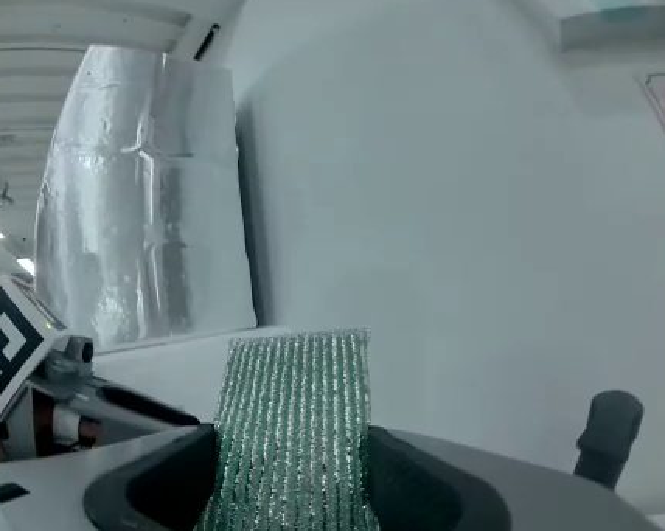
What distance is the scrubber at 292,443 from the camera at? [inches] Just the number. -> 3.1
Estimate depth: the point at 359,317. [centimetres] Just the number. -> 34.6
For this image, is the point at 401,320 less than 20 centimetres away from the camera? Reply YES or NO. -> NO
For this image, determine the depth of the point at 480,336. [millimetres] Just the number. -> 246
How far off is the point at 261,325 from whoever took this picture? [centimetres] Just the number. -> 47.1
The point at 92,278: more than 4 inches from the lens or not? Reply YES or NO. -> YES
